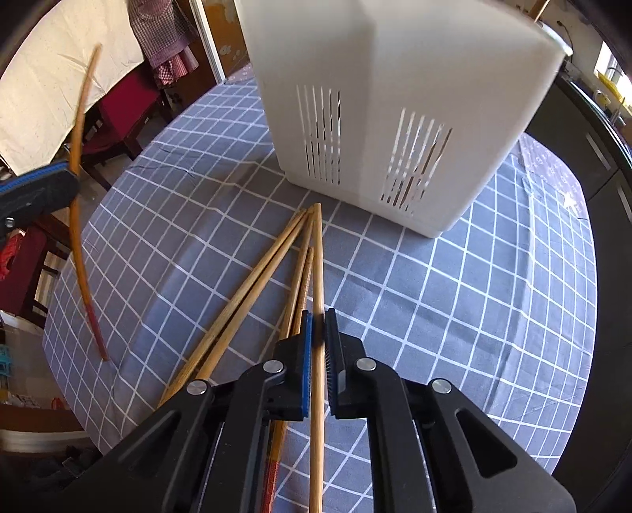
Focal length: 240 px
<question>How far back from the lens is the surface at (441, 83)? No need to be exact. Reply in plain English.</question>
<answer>Looks like 64 millimetres.</answer>
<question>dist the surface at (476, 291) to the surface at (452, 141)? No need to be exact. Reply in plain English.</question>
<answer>Around 113 millimetres.</answer>
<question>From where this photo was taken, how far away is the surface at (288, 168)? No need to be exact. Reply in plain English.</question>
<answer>174 millimetres or so.</answer>
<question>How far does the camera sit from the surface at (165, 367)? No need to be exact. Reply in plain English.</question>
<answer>It's about 142 millimetres away.</answer>
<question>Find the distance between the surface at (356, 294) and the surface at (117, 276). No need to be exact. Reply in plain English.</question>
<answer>Looks like 213 millimetres.</answer>
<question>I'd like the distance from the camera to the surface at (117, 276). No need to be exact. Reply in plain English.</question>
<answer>That's 174 millimetres.</answer>
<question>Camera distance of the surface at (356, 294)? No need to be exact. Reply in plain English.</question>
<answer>Roughly 155 millimetres.</answer>
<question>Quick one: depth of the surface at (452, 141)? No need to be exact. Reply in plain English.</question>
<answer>That's 86 millimetres.</answer>
